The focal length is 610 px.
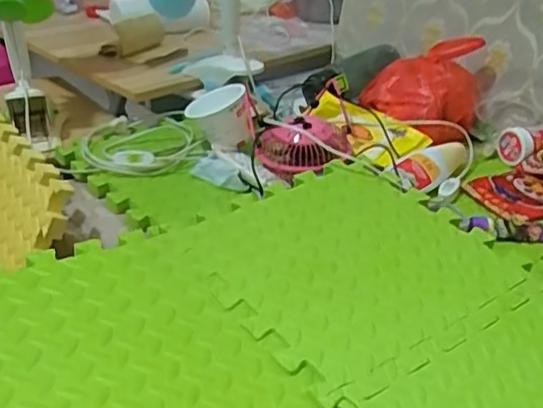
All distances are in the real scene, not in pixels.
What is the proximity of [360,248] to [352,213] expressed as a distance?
6.6 cm

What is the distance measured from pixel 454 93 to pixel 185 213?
45.3cm

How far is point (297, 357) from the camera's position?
51.3cm

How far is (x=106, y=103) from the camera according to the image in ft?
4.05

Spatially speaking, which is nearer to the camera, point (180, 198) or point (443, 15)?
point (180, 198)

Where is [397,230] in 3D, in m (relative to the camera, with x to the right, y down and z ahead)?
(0.138, 0.029, 0.672)

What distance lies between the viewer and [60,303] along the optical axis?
0.54 metres

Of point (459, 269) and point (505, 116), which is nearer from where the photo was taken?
point (459, 269)

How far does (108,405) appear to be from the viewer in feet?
1.47

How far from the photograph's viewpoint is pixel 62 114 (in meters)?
1.08

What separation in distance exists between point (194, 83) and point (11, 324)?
0.55 meters

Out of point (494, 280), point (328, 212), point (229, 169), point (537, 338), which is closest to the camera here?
point (537, 338)

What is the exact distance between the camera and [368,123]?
2.997ft

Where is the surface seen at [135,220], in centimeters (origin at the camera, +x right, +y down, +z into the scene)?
(-16.3, 1.9, 73.4)

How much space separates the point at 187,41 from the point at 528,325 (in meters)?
0.87

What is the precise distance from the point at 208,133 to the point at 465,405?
0.53 metres

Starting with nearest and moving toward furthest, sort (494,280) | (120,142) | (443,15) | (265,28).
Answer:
(494,280) < (120,142) < (443,15) < (265,28)

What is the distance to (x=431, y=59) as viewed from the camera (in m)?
0.94

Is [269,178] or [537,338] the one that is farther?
[269,178]

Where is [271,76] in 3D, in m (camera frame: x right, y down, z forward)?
(0.001, -0.234, 1.119)

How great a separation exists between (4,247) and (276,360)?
1.417 ft

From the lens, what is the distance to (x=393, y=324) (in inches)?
22.04

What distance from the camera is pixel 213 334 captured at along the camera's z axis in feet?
1.75
